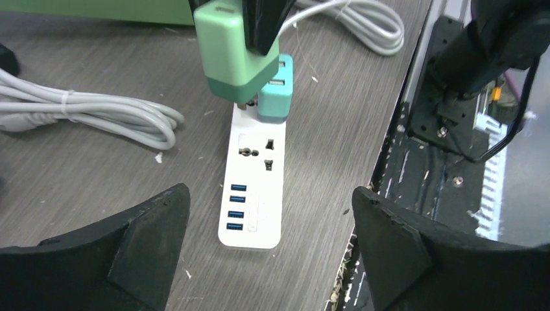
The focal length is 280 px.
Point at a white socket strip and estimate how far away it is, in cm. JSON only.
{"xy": [251, 214], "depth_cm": 22.1}
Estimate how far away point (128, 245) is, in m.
0.088
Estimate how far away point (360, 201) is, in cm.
13.5
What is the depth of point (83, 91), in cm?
27.0
